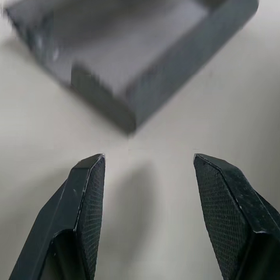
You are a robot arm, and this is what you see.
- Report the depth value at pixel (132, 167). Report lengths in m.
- around 0.131 meters
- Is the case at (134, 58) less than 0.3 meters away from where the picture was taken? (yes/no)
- yes
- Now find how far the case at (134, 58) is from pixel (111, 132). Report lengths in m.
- around 0.067 meters
